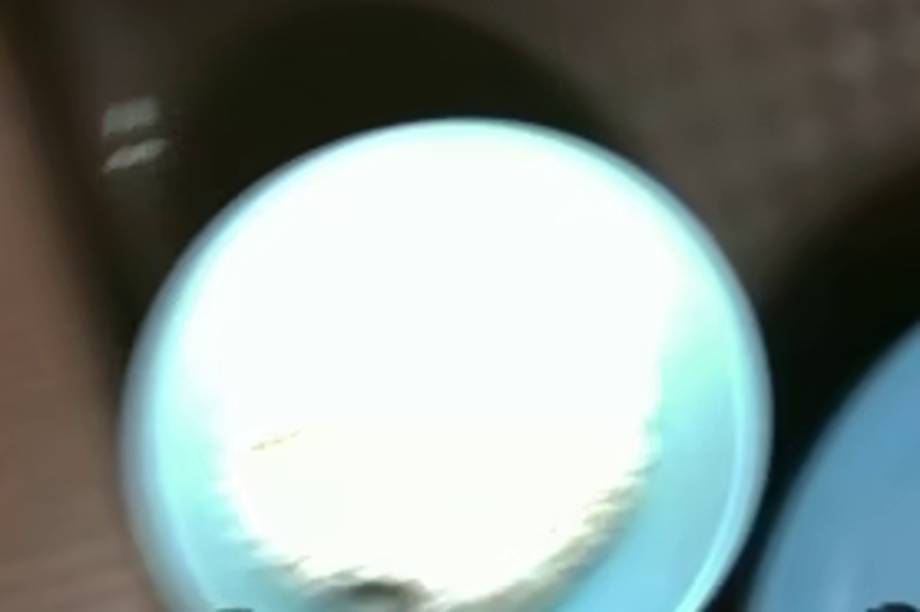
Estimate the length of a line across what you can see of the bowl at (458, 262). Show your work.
Physical size ≈ 12.2 cm
Edge pixels: (185, 251), (716, 588)
Size in the image = √((716 − 185)² + (588 − 251)²) = 629 px
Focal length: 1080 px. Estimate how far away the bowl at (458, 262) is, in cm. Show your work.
Distance from the camera = focal length × physical size ÷ size in the image = 1080 × 12.2 ÷ 629 = 20.9 cm
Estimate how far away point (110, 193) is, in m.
0.236
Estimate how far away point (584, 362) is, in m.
0.237
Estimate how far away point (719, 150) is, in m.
0.264
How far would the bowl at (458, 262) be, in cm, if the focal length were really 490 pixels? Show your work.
Distance from the camera = focal length × physical size ÷ size in the image = 490 × 12.2 ÷ 629 = 9.5 cm
